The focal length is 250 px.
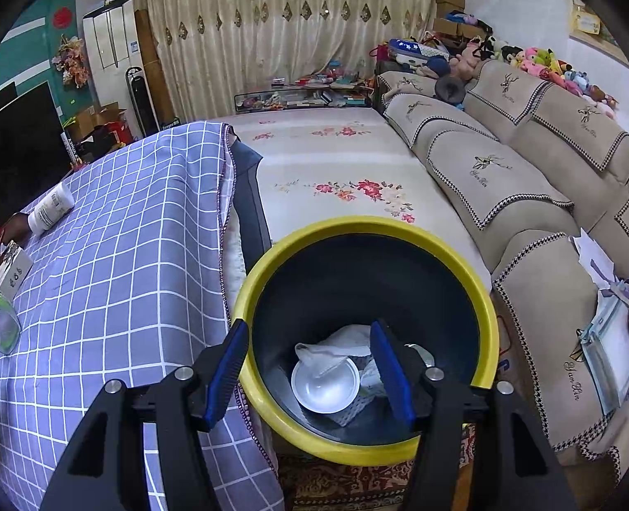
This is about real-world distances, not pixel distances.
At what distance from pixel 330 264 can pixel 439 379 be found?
215mm

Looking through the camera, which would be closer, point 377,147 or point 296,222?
point 296,222

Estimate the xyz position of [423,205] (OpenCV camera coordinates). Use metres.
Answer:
(0.478, -0.221, 1.030)

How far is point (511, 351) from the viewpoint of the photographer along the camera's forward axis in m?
0.600

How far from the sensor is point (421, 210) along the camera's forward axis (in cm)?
100.5

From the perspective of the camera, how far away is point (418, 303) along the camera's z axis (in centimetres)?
28.5

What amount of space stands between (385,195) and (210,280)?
986 millimetres

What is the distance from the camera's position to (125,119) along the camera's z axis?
1.570 m

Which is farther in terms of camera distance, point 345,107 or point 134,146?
point 345,107

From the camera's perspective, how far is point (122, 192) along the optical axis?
245mm

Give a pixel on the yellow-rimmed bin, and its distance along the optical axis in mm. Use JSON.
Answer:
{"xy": [455, 256], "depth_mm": 228}

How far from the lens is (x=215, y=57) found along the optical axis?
70.79 inches

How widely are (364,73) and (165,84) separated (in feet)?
6.793

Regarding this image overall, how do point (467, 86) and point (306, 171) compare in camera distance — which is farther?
point (467, 86)

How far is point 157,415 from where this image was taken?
51 mm

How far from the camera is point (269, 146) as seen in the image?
4.728 ft

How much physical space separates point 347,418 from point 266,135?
66.90 inches

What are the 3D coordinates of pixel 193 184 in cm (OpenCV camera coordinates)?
(-15.1, -9.0, 28.4)
